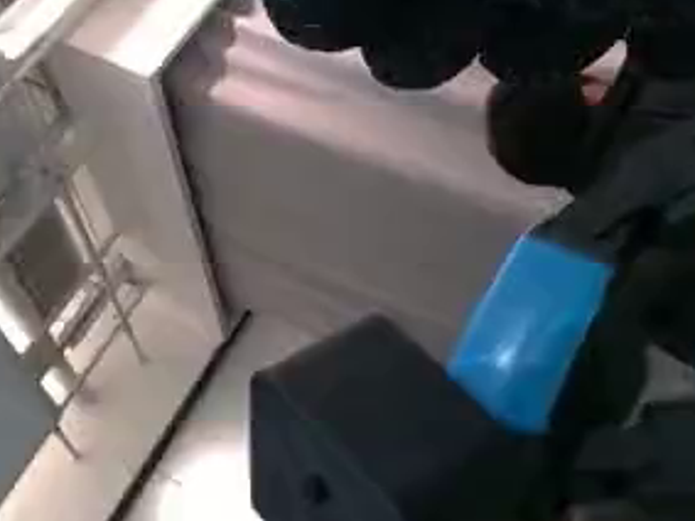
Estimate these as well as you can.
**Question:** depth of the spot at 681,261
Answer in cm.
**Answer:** approx. 21cm

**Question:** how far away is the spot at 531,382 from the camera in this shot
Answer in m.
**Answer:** approx. 0.19m

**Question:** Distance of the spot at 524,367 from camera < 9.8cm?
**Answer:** no

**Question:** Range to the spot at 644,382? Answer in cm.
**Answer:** approx. 22cm

